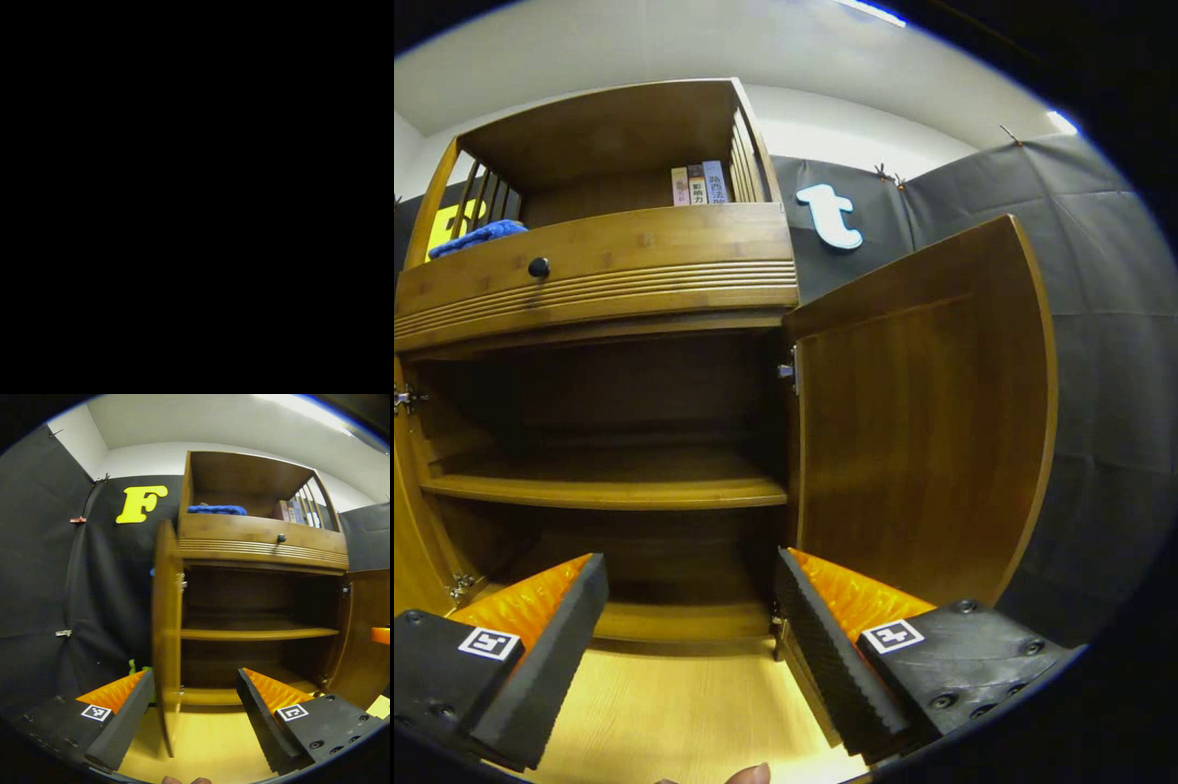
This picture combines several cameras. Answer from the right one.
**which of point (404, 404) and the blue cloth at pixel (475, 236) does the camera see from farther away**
The blue cloth at pixel (475, 236)

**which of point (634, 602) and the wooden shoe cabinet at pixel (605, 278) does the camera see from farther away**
Point (634, 602)

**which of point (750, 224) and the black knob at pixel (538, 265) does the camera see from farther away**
Point (750, 224)

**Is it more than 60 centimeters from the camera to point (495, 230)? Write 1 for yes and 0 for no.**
0

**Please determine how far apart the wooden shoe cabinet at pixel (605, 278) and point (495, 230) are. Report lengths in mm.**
234 millimeters

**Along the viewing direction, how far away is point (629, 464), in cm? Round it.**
51 centimeters

